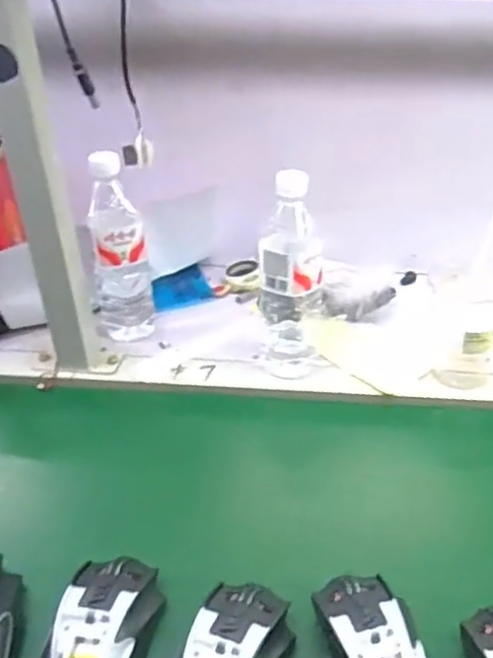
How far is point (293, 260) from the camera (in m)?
0.718
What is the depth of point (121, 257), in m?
0.777
